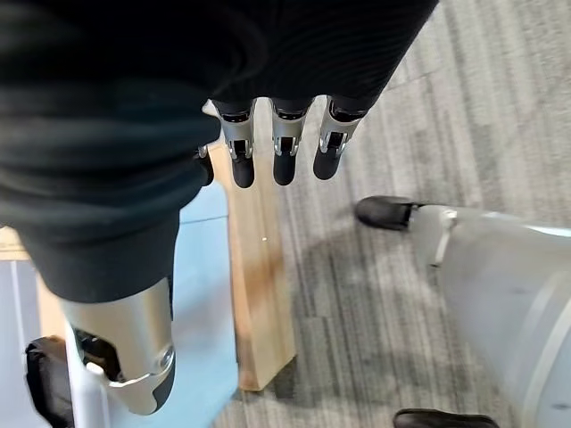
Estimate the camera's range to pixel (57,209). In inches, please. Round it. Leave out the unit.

2

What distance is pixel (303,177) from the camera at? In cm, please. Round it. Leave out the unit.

65

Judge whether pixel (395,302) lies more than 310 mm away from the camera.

Yep.

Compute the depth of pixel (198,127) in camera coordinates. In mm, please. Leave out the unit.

60

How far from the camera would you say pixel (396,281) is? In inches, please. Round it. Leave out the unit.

23

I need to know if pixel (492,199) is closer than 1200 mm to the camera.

Yep.

